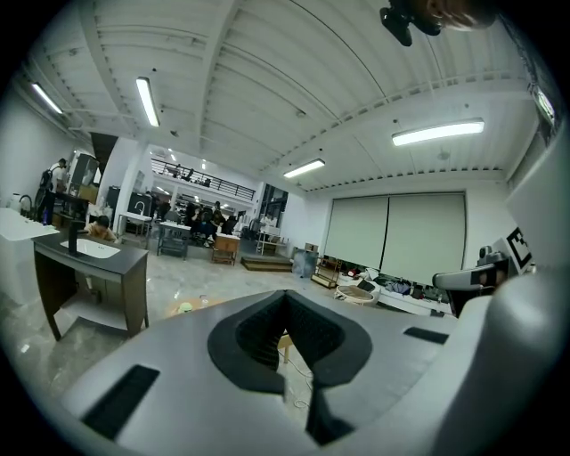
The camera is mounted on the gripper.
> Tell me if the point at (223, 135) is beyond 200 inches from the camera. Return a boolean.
False
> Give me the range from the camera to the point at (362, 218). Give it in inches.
~132 inches.
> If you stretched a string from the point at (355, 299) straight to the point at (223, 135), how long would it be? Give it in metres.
~4.10 metres.
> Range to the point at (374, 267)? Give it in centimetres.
~285 centimetres.
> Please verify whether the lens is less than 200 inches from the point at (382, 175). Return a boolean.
True
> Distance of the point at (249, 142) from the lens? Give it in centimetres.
~260 centimetres.
